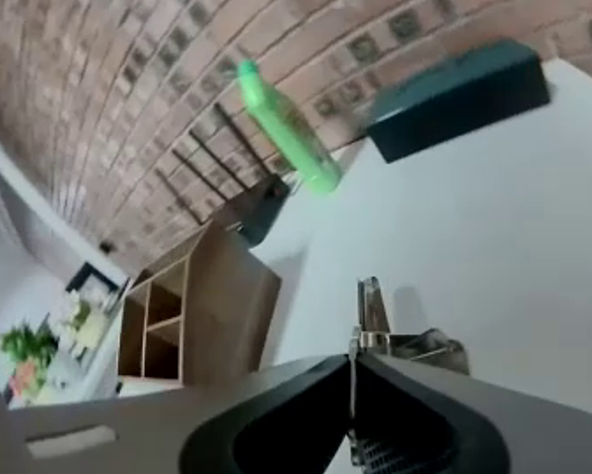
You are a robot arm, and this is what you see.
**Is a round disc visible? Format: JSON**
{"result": false}

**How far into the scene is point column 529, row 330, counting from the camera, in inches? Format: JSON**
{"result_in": 4.5}

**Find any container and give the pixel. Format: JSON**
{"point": [196, 295]}

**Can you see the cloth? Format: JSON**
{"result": false}

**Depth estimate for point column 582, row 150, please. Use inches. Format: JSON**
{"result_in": 5.6}

